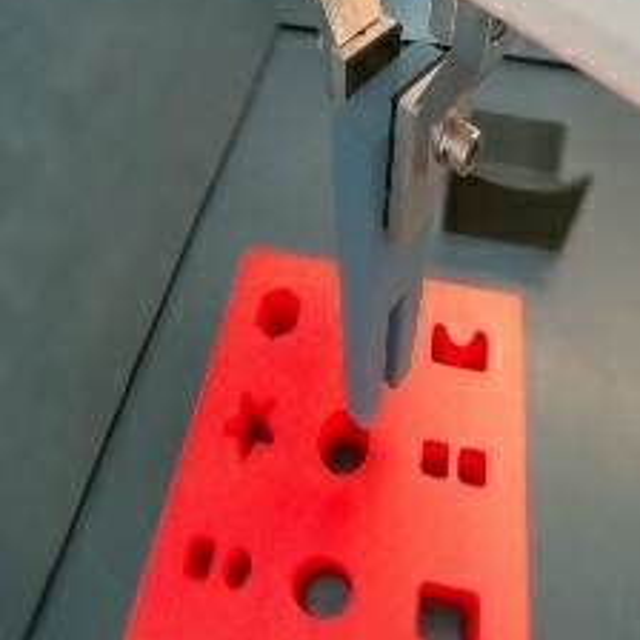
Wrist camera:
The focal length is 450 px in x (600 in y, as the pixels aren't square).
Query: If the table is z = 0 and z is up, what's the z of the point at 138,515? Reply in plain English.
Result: It's 0.0 cm up.
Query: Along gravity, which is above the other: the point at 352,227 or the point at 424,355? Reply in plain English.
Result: It's the point at 352,227.
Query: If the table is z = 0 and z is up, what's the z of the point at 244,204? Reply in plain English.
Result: Its height is 0.0 cm.
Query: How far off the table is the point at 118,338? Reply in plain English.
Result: Its height is 2.3 cm.
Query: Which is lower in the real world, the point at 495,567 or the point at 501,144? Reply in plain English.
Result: The point at 501,144 is lower.
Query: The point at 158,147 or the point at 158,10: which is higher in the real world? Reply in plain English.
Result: The point at 158,10 is higher.
